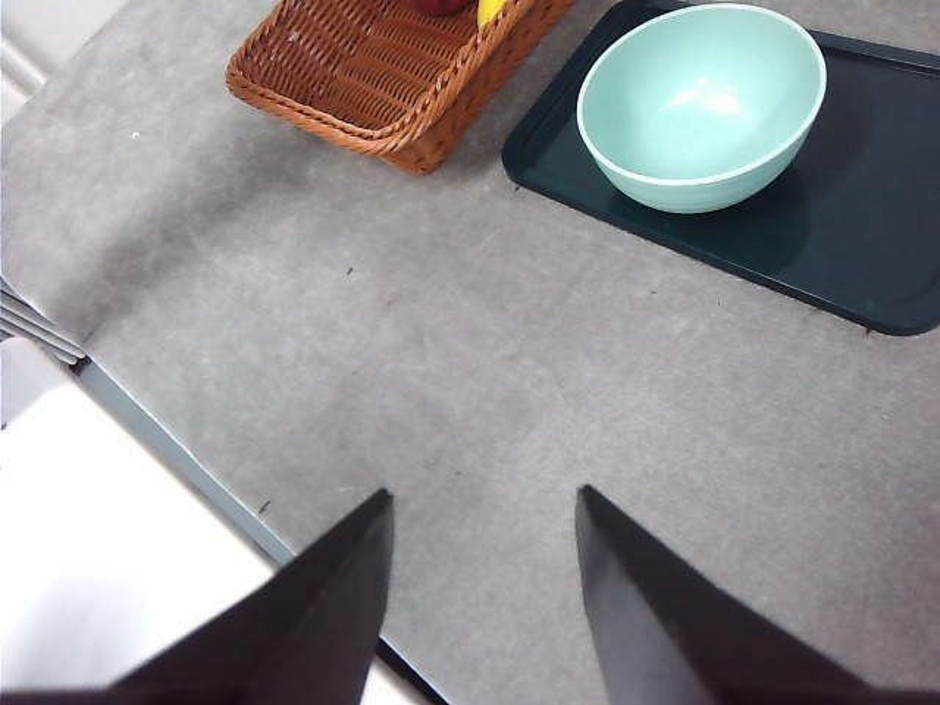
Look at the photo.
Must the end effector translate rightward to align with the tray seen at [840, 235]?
yes
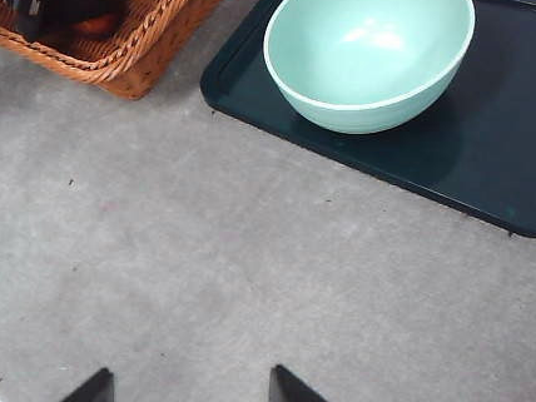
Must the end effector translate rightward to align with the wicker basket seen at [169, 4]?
no
